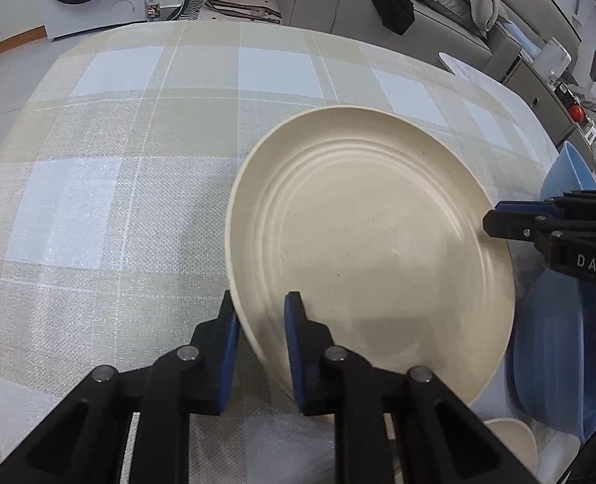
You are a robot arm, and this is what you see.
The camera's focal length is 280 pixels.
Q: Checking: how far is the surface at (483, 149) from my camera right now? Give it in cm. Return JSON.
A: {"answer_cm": 31.6}
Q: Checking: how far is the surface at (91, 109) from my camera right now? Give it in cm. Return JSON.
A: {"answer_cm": 18.3}
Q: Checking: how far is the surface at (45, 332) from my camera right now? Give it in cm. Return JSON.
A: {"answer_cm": 11.2}
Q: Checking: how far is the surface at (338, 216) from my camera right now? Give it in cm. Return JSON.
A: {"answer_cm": 18.7}
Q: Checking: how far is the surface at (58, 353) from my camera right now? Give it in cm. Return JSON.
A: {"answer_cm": 11.1}
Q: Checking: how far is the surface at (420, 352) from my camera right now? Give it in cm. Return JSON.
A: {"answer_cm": 16.9}
